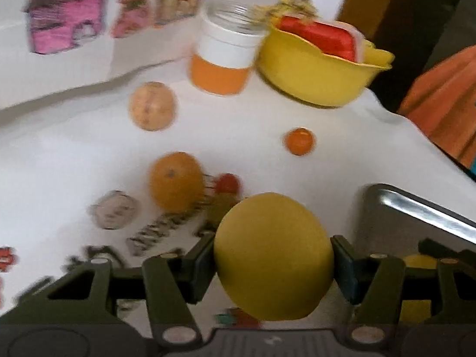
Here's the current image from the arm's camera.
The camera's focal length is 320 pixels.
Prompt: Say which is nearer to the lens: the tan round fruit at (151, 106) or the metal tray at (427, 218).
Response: The tan round fruit is closer.

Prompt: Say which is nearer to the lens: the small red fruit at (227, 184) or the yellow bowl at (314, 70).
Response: The small red fruit is closer.

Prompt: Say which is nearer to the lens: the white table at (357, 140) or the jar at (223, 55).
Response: The jar is closer.

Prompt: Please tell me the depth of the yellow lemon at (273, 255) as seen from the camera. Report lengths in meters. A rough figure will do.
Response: About 0.12 meters from the camera.

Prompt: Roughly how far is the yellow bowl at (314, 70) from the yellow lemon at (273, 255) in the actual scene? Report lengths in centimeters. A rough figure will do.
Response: It's about 32 centimeters.

